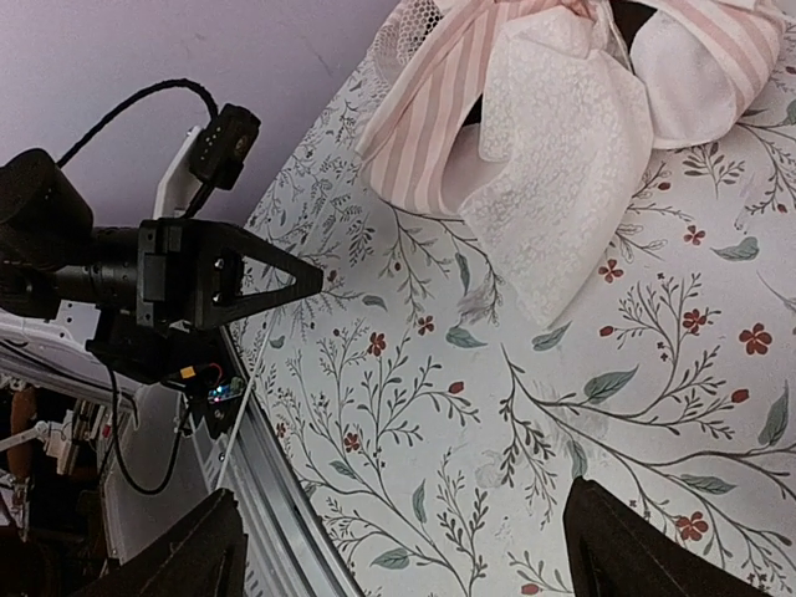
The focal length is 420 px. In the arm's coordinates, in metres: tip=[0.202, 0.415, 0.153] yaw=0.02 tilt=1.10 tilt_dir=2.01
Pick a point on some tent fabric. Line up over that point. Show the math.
Tent fabric: at (535, 112)
Going straight down, the gripper lands at: (578, 498)
Offset right in the image: about 0.039 m, ignoring height (the point only appears left of the landing spot because of the viewpoint)
Offset up in the image: about 0.205 m
Image right, in the arm's axes = (cos(yaw), sin(yaw)) = (cos(0.02), sin(0.02)) = (1.000, 0.020)
Image up, in the arm's axes = (-sin(yaw), cos(yaw)) = (-0.020, 1.000)
Move = offset right * image right + offset up * image up = 0.039 * (1.000, 0.020) + 0.205 * (-0.020, 1.000) = (0.035, 0.206) m
New position = tip + move = (0.202, 0.415) + (0.035, 0.206) = (0.237, 0.621) m
Length of the move = sqrt(0.035^2 + 0.206^2) = 0.209 m
Lined up already (within 0.02 m)? 0.209 >= 0.02, so no
